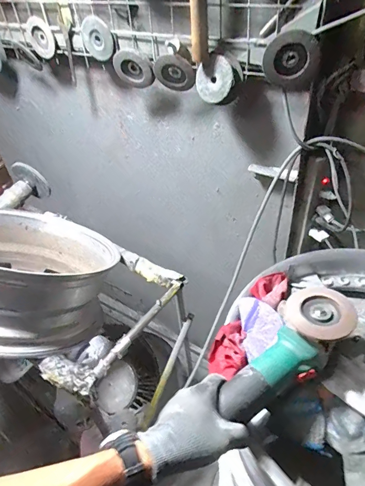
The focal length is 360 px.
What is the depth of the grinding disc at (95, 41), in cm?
84.6
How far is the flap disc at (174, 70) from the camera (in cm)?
78.8
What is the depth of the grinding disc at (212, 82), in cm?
72.6
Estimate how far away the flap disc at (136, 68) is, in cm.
85.4
